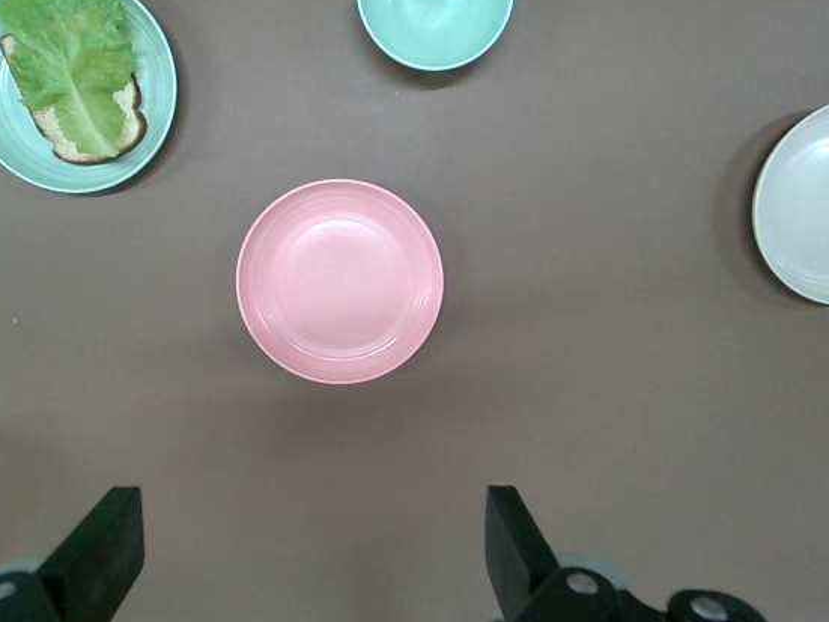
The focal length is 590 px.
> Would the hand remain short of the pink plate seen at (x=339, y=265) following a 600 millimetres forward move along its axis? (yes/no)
No.
